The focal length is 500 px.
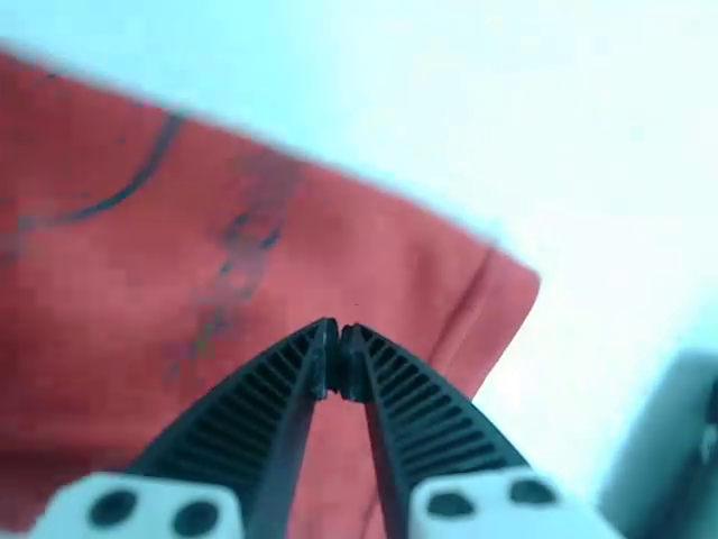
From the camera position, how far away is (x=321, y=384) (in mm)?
119

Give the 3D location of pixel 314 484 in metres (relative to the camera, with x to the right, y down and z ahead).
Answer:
(-0.018, 0.074, 0.176)

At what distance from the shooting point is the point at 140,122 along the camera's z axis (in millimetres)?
146

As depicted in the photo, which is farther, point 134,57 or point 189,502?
point 134,57

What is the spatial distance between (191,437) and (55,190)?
0.10 metres

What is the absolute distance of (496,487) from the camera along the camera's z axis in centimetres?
7.6

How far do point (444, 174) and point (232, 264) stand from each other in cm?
7.1

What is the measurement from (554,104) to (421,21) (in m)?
0.05

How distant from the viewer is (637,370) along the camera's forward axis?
174 mm

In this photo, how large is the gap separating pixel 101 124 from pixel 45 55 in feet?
0.08

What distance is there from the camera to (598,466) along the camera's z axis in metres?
0.18

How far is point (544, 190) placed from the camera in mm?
159

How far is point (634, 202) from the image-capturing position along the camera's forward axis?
6.37 inches

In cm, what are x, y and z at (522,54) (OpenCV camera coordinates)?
(4.6, -6.4, 15.0)

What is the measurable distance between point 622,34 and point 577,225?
0.190 ft

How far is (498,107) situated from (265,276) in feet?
0.29

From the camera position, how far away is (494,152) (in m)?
0.15

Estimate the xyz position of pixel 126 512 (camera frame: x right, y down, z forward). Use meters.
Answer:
(-0.035, 0.035, 0.073)

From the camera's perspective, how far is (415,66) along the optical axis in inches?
5.85

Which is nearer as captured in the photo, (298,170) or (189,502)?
(189,502)

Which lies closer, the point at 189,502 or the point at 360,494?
the point at 189,502
